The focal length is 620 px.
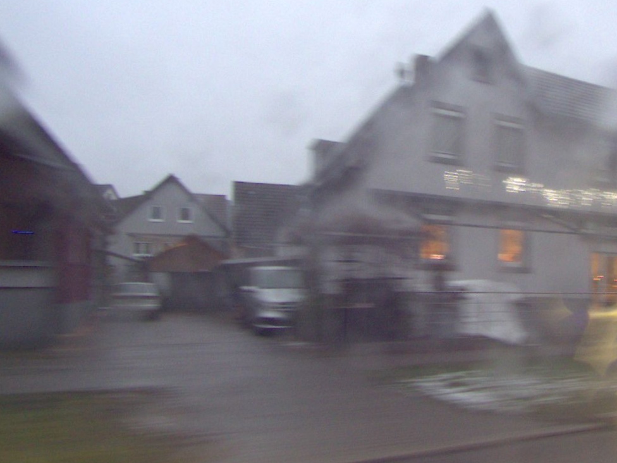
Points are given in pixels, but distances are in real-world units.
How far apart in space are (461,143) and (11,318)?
38.3 feet

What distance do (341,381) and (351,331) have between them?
349 centimetres

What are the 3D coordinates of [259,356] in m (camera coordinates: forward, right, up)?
(11.23, -0.84, -2.14)

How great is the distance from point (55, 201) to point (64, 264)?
1506 millimetres

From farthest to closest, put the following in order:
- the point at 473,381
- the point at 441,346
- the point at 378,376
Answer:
the point at 441,346, the point at 378,376, the point at 473,381

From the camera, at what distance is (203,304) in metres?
32.3

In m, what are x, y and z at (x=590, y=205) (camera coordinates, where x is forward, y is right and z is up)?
(19.36, 9.22, 0.88)

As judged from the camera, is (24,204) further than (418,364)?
Yes

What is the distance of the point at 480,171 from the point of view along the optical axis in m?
17.7

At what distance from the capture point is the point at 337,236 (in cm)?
1229

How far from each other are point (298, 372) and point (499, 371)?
2.99m

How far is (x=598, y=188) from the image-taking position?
766 inches

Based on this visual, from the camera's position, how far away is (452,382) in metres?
8.17

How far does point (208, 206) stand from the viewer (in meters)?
52.3

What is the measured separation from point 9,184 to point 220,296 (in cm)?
1544

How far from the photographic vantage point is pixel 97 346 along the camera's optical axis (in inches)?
506

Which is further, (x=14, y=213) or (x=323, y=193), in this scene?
(x=323, y=193)

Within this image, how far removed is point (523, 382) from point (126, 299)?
19.2 metres

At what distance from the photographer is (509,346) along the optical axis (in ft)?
40.0

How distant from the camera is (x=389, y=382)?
28.7 feet

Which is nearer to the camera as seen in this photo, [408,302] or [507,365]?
[507,365]

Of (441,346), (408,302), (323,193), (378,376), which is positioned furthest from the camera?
(323,193)

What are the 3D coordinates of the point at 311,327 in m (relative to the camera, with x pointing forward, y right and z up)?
(14.30, 0.12, -2.11)
